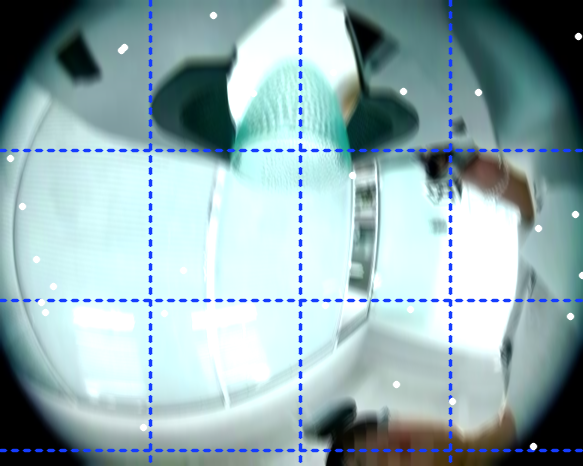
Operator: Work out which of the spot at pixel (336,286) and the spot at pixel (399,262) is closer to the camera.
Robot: The spot at pixel (336,286).
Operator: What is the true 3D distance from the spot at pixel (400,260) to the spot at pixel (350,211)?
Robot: Around 1.12 m.
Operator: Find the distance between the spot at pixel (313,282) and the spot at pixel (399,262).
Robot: Around 1.46 m.
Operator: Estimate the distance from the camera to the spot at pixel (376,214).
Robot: Around 1.86 m.
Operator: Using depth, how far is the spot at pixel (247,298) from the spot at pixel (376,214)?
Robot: Around 2.03 m.
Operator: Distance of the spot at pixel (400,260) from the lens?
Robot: Around 1.57 m.
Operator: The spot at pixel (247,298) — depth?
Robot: Around 0.67 m.
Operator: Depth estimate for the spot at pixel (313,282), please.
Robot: Around 0.97 m.
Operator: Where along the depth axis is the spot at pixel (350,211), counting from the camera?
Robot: Around 1.26 m.
